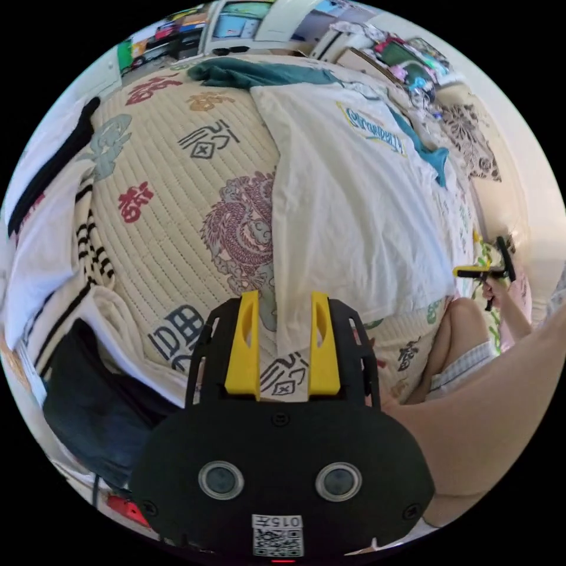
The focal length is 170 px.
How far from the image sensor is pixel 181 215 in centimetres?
14.8

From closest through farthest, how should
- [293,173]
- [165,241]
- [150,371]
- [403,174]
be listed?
[150,371], [165,241], [293,173], [403,174]

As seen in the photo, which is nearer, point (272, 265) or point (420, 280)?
point (272, 265)

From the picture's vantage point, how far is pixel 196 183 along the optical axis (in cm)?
14.8

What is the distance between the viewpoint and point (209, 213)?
156 mm

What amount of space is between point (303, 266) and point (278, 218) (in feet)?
0.20

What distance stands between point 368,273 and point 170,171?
0.972 ft

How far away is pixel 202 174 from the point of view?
14.9 cm

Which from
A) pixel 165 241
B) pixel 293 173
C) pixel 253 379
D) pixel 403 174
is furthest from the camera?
pixel 403 174

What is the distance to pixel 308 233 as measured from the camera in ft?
0.63

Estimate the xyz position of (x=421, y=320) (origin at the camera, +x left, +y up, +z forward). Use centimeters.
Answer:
(-31.0, -7.2, 29.5)

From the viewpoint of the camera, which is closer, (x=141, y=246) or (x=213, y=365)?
(x=213, y=365)

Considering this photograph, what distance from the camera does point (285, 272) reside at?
185 millimetres

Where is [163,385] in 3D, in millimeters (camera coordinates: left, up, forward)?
(123, -97, 122)

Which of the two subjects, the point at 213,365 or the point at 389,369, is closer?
the point at 213,365

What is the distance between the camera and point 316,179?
0.638ft

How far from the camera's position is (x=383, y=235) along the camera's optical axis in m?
0.23

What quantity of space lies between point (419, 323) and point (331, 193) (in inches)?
12.93

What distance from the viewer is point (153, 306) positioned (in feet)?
0.49

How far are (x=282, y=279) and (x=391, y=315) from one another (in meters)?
0.22

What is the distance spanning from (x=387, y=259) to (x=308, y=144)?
0.22 metres

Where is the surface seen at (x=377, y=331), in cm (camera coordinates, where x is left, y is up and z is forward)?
(-16.2, -7.5, 26.0)

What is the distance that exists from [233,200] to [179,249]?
0.259 ft
